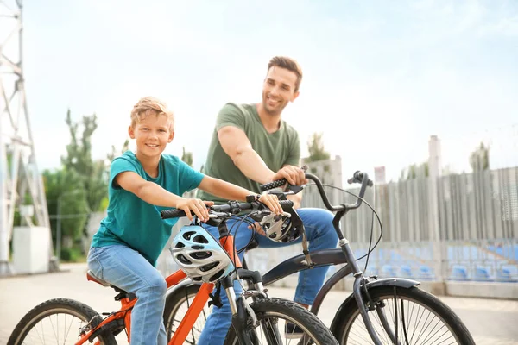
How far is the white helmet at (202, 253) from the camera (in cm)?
236.9
